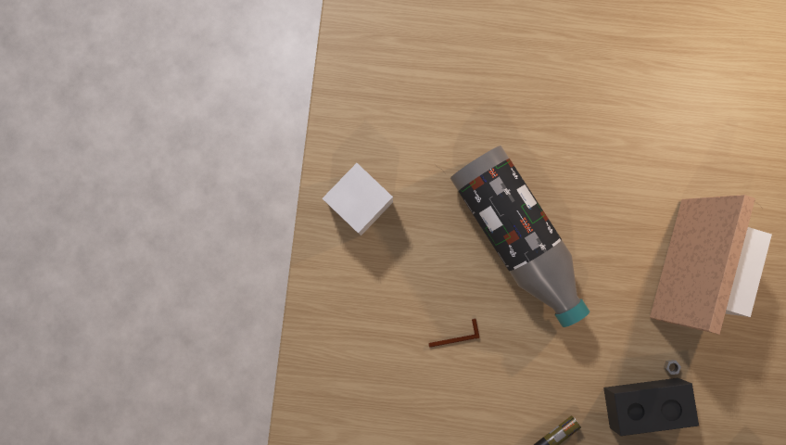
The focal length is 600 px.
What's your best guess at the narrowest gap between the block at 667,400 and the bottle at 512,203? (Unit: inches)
3.1

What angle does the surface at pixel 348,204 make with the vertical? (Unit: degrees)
90

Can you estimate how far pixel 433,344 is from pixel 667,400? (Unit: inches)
8.9

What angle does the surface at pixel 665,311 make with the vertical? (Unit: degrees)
13

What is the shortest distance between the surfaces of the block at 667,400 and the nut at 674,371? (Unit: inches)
0.2

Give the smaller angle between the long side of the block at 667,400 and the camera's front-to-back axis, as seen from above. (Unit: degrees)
85

